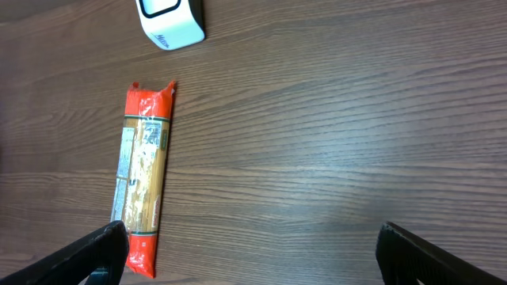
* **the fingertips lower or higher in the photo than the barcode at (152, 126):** lower
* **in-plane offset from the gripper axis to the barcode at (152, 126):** 15.8 centimetres to the left and 7.6 centimetres down
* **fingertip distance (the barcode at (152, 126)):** 35.3 centimetres
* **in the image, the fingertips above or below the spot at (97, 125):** below
